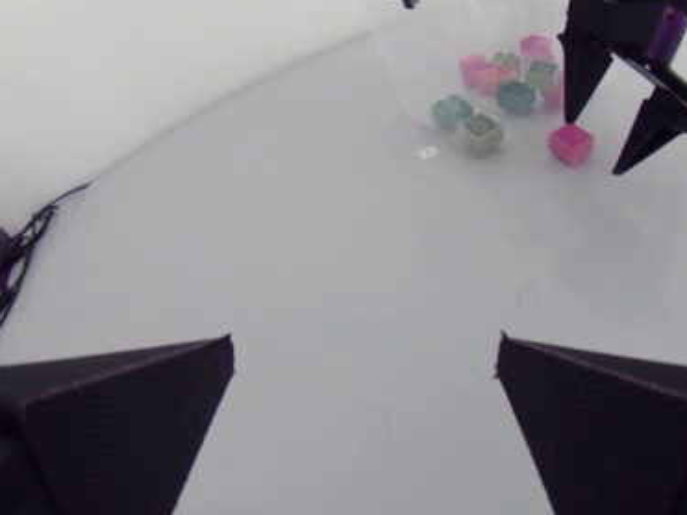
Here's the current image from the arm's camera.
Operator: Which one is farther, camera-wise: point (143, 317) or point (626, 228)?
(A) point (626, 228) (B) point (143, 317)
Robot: B
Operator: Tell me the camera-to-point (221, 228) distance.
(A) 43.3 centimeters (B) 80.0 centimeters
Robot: A
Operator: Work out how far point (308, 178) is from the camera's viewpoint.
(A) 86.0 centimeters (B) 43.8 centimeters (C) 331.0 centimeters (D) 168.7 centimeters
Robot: B
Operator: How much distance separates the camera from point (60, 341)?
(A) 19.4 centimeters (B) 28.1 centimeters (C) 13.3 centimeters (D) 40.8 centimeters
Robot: D
